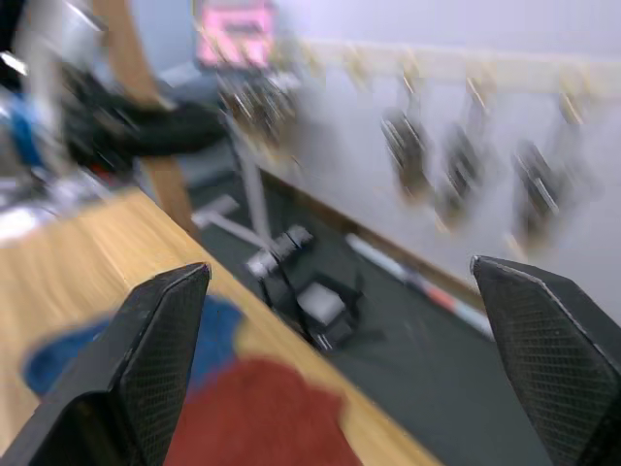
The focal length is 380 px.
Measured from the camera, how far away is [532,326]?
0.078 meters

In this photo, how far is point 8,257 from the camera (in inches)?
21.03

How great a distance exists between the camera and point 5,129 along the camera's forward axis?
0.235 m

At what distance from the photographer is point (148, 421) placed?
0.067 meters

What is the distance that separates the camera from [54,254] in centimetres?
53.0

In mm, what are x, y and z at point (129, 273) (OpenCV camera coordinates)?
(-232, 50, 481)

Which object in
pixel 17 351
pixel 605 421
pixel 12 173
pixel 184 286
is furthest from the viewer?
pixel 17 351

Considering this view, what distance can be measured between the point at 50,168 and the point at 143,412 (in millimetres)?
251

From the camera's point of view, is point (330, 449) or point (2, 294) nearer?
point (330, 449)

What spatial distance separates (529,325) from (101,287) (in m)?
0.492

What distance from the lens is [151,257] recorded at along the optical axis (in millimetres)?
502

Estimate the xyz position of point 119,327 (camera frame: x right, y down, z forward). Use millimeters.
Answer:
(-35, 17, 68)

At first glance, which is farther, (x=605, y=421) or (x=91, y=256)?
(x=91, y=256)

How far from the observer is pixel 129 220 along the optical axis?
1.915ft

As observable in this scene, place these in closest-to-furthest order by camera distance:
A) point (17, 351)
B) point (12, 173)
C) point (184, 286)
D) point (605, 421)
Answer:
1. point (605, 421)
2. point (184, 286)
3. point (12, 173)
4. point (17, 351)

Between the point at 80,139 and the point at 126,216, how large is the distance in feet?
1.221

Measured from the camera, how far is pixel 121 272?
0.484 m

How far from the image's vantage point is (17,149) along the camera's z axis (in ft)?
0.796

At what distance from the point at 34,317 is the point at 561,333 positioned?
51.7cm

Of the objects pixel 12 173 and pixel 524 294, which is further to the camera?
pixel 12 173

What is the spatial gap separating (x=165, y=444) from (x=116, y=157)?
0.236 m

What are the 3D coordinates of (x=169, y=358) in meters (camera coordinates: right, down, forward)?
(-0.029, 0.025, 0.076)

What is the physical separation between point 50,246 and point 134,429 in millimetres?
599
